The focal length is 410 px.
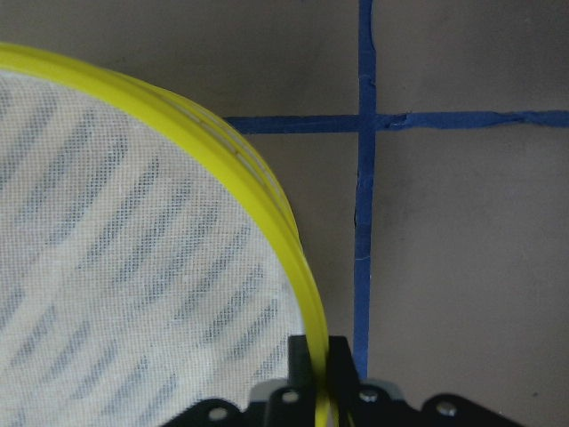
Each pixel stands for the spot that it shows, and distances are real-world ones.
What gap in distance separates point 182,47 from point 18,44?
9.1 centimetres

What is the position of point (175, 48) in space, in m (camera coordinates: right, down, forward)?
(-0.063, -0.090, 0.228)

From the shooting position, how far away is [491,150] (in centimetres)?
24.4

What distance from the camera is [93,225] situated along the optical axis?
15.6 cm

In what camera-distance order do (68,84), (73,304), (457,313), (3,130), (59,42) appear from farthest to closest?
(457,313) → (59,42) → (73,304) → (3,130) → (68,84)

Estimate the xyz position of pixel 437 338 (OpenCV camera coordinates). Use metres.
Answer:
(0.098, 0.085, 0.272)

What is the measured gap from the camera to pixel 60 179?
0.490ft

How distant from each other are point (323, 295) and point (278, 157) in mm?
92

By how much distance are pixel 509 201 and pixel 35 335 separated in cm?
25.9

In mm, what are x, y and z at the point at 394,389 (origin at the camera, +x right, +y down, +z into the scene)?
(30, 52, 119)

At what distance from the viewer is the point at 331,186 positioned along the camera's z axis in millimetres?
247

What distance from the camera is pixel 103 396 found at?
0.171 m

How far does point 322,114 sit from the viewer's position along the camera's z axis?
0.780 feet

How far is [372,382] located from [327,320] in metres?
0.149

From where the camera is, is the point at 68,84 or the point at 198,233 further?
the point at 198,233

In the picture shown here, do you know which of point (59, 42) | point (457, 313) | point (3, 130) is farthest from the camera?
point (457, 313)

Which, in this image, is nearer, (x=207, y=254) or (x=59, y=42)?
(x=207, y=254)

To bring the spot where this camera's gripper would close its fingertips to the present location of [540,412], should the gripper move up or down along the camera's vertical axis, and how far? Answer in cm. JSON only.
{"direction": "down", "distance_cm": 8.2}

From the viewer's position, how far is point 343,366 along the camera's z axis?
0.134 metres

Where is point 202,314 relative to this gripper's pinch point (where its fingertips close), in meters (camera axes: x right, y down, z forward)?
(-0.046, -0.019, 0.004)

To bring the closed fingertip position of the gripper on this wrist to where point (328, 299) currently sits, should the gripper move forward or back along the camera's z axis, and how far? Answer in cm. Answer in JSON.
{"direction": "forward", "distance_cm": 10.5}

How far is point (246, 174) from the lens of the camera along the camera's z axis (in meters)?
0.114

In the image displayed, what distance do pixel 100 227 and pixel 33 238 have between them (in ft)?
0.082

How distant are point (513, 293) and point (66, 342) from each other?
25.6 centimetres

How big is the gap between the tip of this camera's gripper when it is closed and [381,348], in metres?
0.128

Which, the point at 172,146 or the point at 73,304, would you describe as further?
the point at 73,304

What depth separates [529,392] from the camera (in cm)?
28.2
